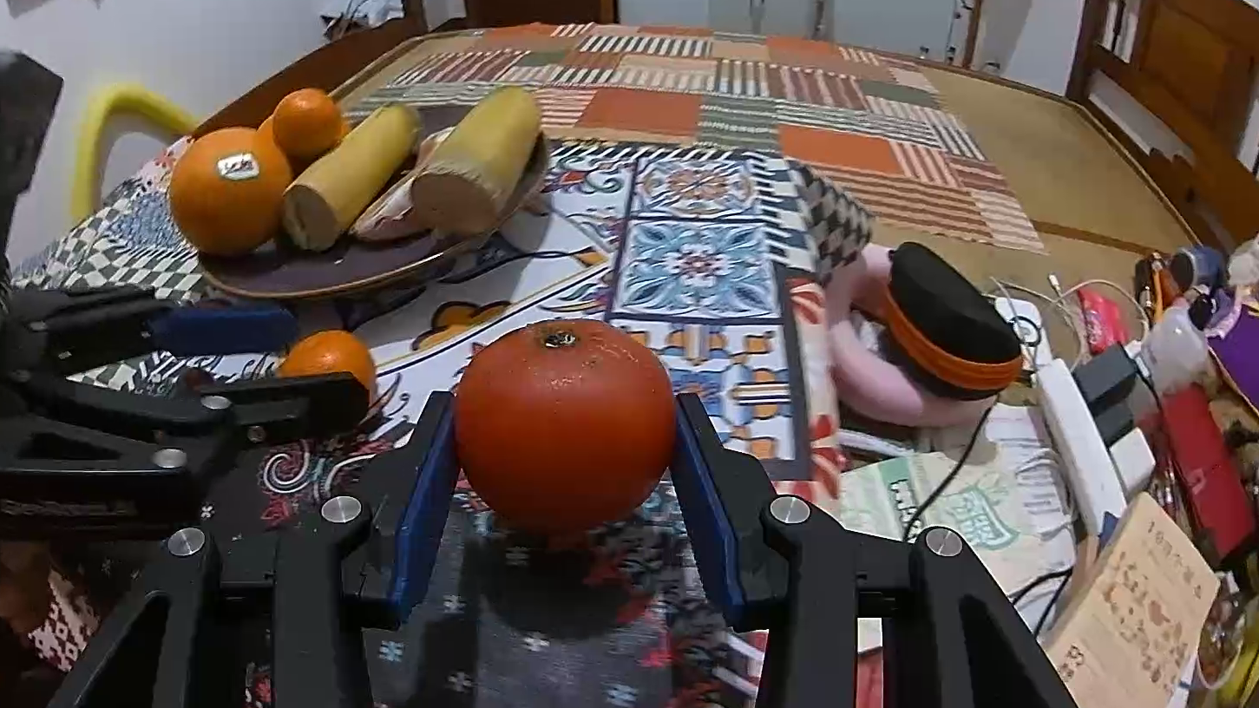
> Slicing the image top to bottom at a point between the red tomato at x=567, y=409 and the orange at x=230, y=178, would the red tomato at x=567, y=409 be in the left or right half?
Right
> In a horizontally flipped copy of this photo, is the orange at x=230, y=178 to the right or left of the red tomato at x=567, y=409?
Right
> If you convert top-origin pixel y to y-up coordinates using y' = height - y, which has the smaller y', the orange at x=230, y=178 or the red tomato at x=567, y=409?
The red tomato
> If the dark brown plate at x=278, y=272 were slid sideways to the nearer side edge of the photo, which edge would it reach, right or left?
Left
